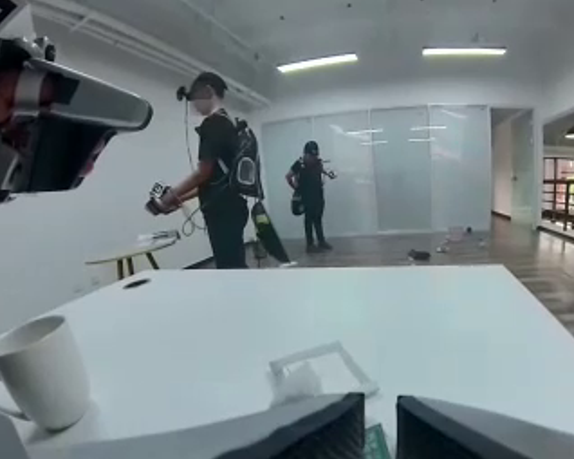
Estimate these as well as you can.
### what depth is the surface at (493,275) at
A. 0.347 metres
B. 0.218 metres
A. 0.347 metres

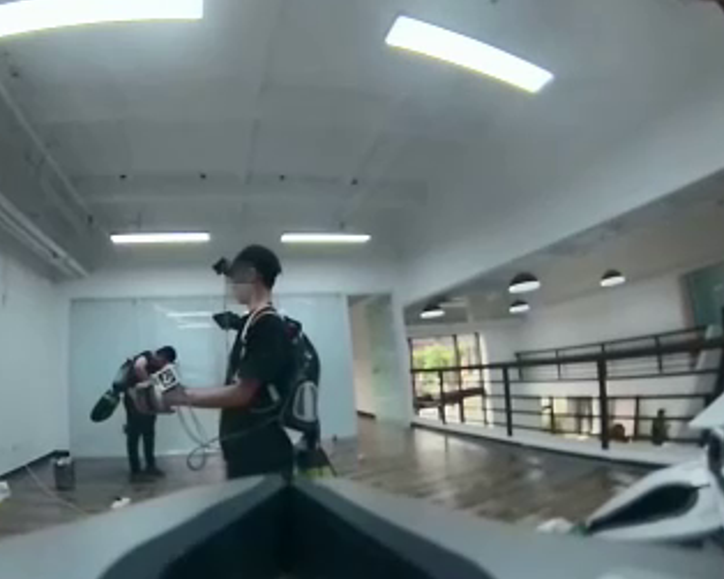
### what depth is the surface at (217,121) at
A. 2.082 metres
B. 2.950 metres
B. 2.950 metres

